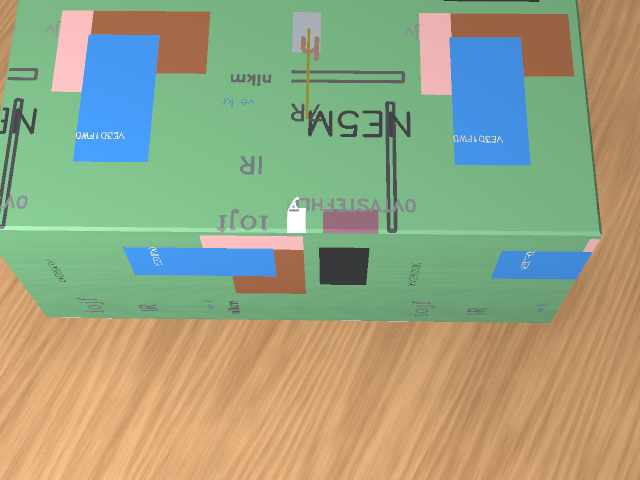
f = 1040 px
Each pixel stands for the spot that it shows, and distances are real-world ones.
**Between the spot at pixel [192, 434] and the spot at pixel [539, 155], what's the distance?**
around 0.132 m

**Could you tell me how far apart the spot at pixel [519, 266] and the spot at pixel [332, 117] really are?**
around 0.065 m

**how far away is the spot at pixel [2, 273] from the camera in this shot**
around 0.333 m

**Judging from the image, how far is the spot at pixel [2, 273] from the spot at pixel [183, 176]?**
around 0.096 m

